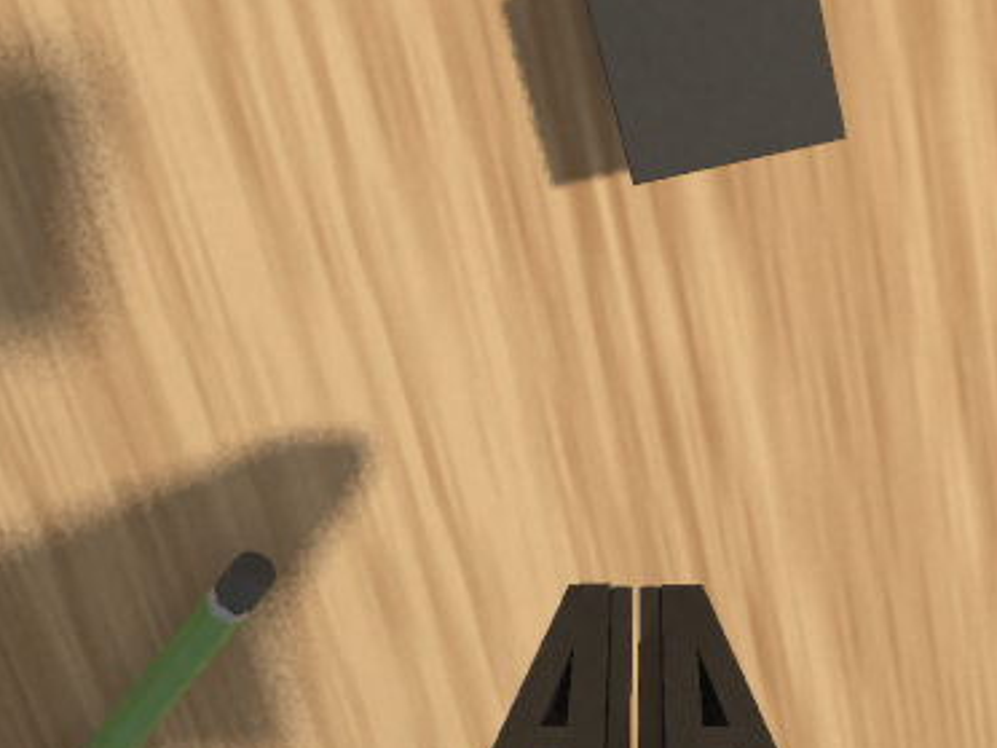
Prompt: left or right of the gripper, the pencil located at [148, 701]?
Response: Aligning the TCP with the pencil located at [148, 701] requires a shift to the left.

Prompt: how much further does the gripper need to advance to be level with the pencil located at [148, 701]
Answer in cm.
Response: For the fingertips to be even with the pencil located at [148, 701], the arm must advance 11.5cm.

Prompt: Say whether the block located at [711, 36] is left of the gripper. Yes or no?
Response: No

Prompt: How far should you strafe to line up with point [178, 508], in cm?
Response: Measured left/right from the fingertips, point [178, 508] sits 8.8cm left.

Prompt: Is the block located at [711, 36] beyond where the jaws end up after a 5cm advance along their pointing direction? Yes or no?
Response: Yes

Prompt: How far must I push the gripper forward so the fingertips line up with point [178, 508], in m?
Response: Measured along the approach axis, the fingertips are short of point [178, 508] by 0.122m.

